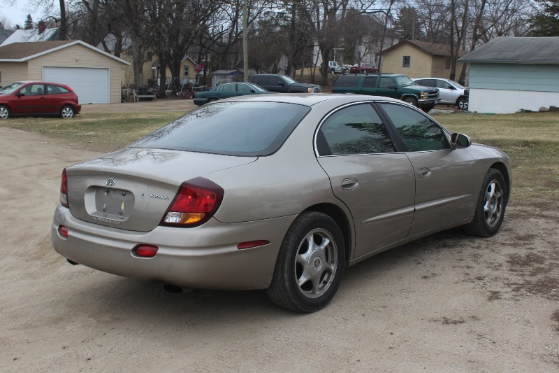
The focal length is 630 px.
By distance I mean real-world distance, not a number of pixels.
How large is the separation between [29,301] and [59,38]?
51281mm

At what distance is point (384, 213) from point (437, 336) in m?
1.25

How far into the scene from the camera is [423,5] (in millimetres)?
55312

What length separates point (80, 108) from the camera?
26.1 m

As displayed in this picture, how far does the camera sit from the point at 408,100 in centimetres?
2789

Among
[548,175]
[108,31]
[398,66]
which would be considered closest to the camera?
[548,175]

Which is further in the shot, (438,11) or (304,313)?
(438,11)

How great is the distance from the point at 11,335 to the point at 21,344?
196 millimetres

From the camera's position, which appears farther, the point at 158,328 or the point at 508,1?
the point at 508,1

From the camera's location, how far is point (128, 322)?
4.26m

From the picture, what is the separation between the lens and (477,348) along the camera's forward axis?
382 cm

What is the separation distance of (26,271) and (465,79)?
53.5m

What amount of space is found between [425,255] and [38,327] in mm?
3415

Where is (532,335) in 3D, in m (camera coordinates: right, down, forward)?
(1.61, 0.94, 4.02)

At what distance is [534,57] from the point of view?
27234mm

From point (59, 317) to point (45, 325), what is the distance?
154 mm

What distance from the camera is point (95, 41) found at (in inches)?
1944

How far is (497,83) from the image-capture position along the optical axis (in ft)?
94.3

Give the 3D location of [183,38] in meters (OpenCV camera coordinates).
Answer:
(-7.89, -12.10, 52.00)

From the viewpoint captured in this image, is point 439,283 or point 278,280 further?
point 439,283

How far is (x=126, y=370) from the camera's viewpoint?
3539 millimetres

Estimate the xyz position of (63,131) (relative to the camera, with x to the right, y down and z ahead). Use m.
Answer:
(-6.76, -1.73, 19.88)

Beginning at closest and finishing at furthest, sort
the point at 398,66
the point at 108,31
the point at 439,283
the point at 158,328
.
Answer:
the point at 158,328 → the point at 439,283 → the point at 108,31 → the point at 398,66
